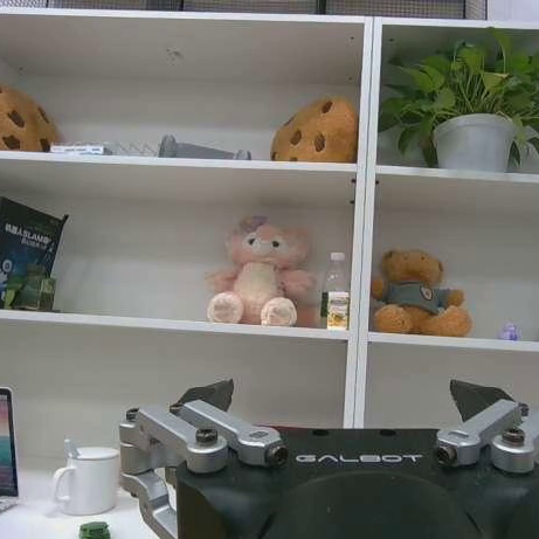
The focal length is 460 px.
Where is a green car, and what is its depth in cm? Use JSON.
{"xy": [94, 532], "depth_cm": 66.8}
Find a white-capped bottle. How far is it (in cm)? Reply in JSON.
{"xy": [334, 292], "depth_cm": 94.4}
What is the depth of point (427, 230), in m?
1.17
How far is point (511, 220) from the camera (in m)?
1.16
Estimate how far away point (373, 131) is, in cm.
95.6
